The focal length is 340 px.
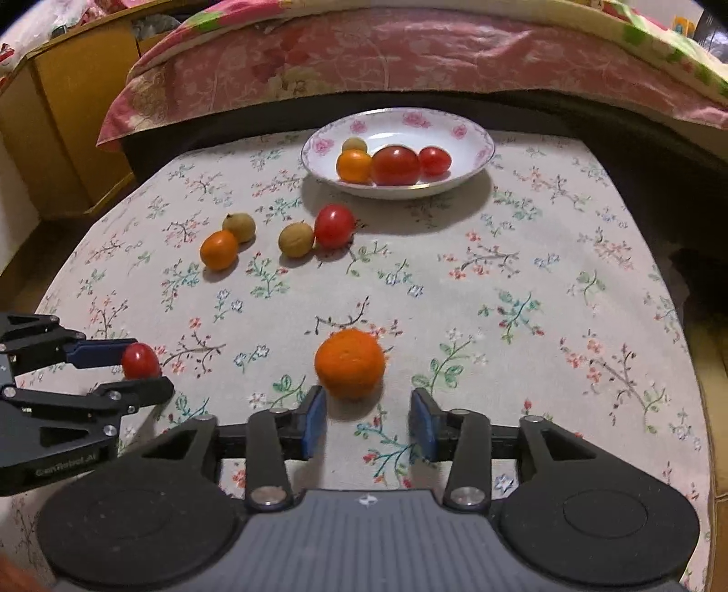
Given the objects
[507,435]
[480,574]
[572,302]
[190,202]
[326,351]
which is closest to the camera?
[480,574]

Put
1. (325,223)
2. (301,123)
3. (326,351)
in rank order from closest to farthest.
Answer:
(326,351) < (325,223) < (301,123)

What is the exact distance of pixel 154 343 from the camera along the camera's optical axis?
20.5 cm

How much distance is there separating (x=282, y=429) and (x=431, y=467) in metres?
0.08

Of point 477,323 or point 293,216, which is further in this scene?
point 293,216

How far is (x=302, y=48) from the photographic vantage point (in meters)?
0.30

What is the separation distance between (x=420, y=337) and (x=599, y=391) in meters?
0.11

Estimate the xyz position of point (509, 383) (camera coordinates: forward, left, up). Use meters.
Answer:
(0.167, -0.074, -0.036)

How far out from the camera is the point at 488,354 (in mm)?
179

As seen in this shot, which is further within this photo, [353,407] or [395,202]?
[395,202]

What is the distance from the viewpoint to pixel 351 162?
0.858 feet

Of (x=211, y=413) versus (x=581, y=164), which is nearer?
(x=211, y=413)

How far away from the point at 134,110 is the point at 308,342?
0.50 meters

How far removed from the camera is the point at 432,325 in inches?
7.66

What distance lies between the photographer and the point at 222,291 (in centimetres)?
22.8

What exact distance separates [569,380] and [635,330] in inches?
2.70

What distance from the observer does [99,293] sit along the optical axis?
0.798 ft

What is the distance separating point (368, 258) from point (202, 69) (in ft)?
1.27

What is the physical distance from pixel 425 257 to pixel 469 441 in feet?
0.54

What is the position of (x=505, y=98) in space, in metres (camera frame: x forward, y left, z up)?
(0.300, -0.151, 0.242)

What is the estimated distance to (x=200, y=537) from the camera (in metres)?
0.04

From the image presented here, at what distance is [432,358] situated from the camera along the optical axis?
0.18 m

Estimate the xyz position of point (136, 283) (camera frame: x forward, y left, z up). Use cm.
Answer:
(24.5, 20.2, 2.8)
